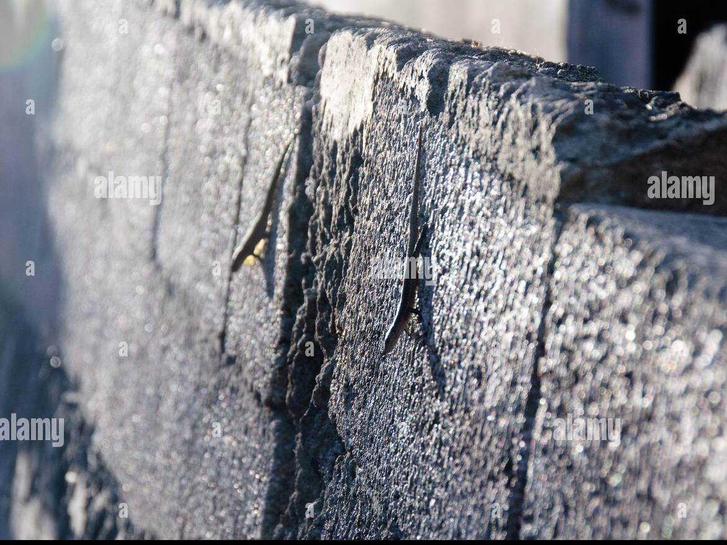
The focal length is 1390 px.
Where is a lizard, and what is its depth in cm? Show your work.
Position in the image: (411, 254)
Edge pixels: (392, 351), (422, 126)
Span in the image = sqrt((422 - 392)^2 + (351 - 126)^2) = 227 px
True span: about 14.0 cm
Depth = focal length * true span / span in the image = 1390 * 14.0 / 227 = 85.7 cm
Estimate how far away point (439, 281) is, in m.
0.825
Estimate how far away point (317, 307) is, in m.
1.034
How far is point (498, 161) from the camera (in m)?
0.775
